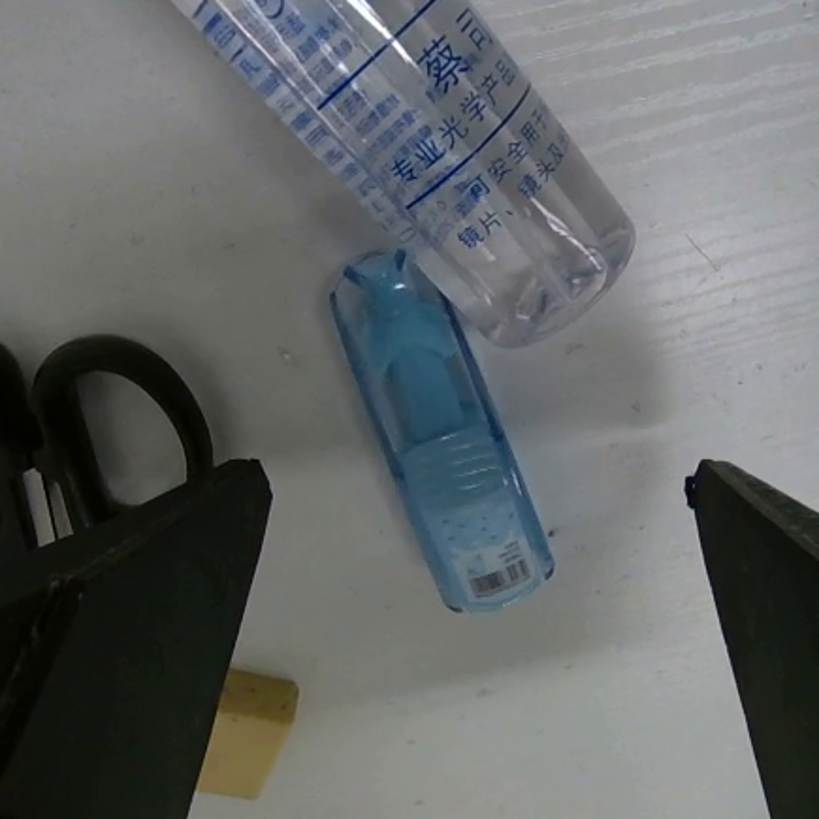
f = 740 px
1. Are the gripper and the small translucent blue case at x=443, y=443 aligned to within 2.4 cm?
Yep.
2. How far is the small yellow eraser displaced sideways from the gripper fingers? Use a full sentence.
With respect to the gripper tips, the lateral displacement of the small yellow eraser is 5.8 cm left.
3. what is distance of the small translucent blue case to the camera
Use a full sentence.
The estimated depth of the small translucent blue case from the camera is 14.3 cm.
